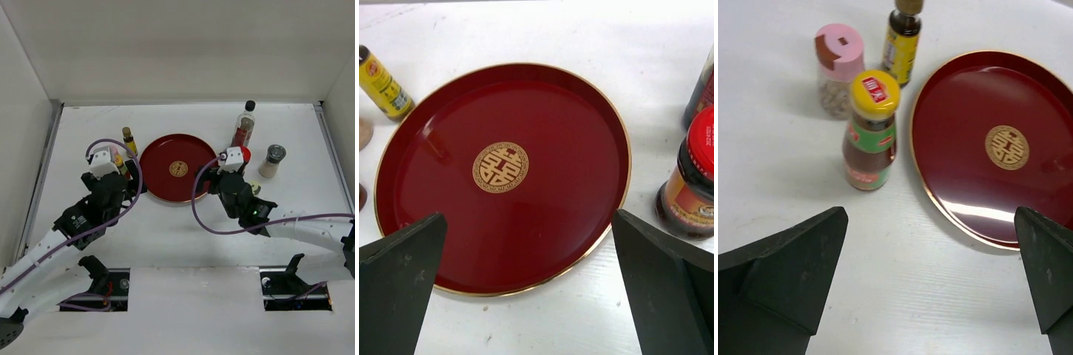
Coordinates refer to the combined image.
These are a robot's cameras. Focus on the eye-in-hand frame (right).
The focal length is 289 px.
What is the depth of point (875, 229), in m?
0.351
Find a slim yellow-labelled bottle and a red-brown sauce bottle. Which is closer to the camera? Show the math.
Slim yellow-labelled bottle: at (901, 40), depth ~ 32.2 cm
Red-brown sauce bottle: at (871, 133), depth ~ 21.6 cm
Compare the depths: 21.6 < 32.2
Closer to the camera: red-brown sauce bottle
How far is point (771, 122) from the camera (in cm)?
35.1
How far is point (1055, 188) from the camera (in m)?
0.429
